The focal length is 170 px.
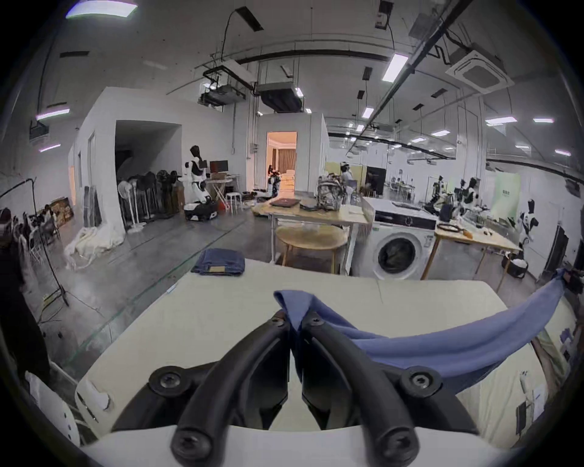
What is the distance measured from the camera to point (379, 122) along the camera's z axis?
6.665 m

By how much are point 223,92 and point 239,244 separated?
463.3 centimetres

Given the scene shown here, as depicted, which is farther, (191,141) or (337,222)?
(191,141)

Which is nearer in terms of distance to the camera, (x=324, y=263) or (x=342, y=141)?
(x=324, y=263)

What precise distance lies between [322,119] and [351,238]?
559.1 cm

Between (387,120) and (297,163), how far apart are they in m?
5.510

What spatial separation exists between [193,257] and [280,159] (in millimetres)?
5565

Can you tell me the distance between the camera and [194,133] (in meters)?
3.894

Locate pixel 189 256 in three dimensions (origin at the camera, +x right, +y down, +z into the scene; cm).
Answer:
(-138.0, 30.9, 206.1)

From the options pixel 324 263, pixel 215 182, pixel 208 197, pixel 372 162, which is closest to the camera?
pixel 324 263

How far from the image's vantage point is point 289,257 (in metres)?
2.142

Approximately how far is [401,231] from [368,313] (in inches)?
33.74

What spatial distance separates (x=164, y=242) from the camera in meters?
2.394

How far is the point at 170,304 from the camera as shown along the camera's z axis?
58.3cm

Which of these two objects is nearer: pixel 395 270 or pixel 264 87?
pixel 395 270

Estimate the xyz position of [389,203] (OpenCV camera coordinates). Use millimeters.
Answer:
(968, -304, 1532)

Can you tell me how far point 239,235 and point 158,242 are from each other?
4.731ft

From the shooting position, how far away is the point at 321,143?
5.554 metres

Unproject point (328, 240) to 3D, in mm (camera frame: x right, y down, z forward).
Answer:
(360, 62, 1702)

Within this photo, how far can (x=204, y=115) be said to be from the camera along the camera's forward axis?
13.224 feet

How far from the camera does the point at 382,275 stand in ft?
4.565

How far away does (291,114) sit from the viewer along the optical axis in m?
5.281

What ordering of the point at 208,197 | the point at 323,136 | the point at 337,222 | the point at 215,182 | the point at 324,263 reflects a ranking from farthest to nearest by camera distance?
the point at 323,136, the point at 215,182, the point at 208,197, the point at 324,263, the point at 337,222
